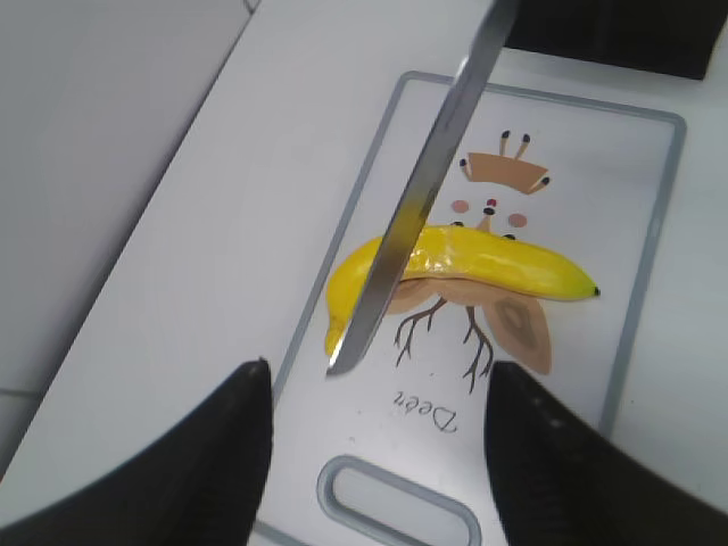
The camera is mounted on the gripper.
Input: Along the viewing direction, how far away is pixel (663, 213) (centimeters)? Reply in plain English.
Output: Measured from the camera, pixel (663, 213) is 39 centimeters away.
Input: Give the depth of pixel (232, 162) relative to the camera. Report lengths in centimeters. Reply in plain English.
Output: From the lens, pixel (232, 162) is about 50 centimeters away.
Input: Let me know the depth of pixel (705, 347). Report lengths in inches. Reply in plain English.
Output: Pixel (705, 347) appears at a camera distance of 14 inches.
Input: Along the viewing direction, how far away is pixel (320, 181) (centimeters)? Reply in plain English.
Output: The range from the camera to pixel (320, 181) is 47 centimeters.
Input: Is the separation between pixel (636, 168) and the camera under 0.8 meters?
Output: Yep
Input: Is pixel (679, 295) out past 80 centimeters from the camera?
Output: Nope
